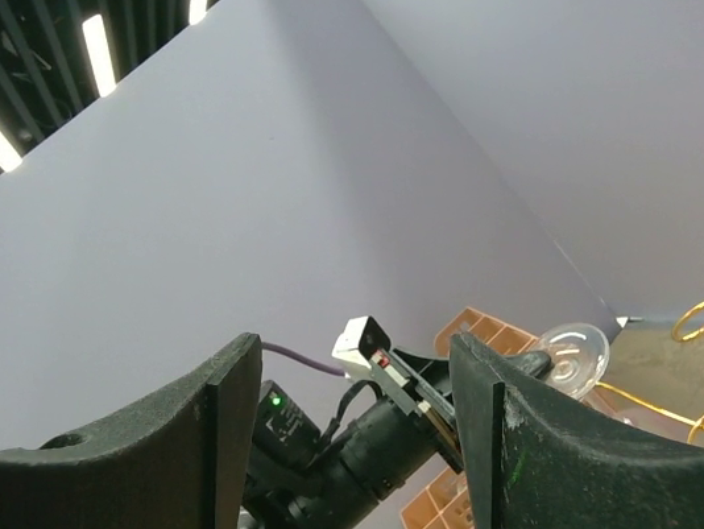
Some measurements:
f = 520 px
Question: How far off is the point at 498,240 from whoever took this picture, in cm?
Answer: 96.8 cm, roughly.

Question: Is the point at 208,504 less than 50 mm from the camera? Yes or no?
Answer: no

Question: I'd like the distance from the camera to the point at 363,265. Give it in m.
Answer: Approximately 0.890 m.

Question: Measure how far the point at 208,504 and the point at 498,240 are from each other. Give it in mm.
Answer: The distance is about 929 mm.

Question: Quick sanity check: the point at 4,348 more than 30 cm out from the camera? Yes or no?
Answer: yes

